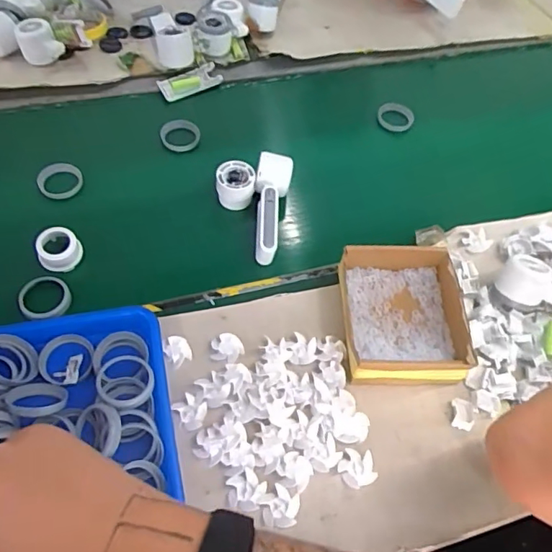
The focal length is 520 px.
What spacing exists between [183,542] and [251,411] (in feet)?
1.05

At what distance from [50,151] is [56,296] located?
0.902 ft

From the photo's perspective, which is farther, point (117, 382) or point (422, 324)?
point (422, 324)

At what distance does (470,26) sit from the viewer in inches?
42.72

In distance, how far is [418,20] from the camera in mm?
1080

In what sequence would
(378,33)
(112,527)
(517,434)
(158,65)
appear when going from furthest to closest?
(378,33)
(158,65)
(517,434)
(112,527)

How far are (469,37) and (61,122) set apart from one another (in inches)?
31.91

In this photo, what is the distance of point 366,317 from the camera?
2.163 ft

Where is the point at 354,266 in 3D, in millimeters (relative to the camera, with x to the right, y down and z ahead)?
(103, -12, 686)

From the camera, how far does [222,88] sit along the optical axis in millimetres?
936

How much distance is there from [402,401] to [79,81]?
0.76 meters

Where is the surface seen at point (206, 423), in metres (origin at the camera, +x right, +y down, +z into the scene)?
(-0.077, 0.162, 0.571)

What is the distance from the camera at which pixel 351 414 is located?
0.58 metres

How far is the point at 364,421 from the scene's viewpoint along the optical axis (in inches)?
22.74

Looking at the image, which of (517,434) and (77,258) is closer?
(517,434)

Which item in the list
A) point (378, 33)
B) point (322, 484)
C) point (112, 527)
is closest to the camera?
point (112, 527)

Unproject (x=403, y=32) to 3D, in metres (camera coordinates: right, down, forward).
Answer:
(0.256, -0.487, 1.039)

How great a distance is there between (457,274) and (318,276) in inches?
7.13

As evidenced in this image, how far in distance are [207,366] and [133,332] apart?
9.6 centimetres

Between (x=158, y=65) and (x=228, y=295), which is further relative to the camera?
(x=158, y=65)

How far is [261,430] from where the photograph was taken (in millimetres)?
565

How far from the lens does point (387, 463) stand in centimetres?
56.2

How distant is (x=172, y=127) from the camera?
86.2 centimetres
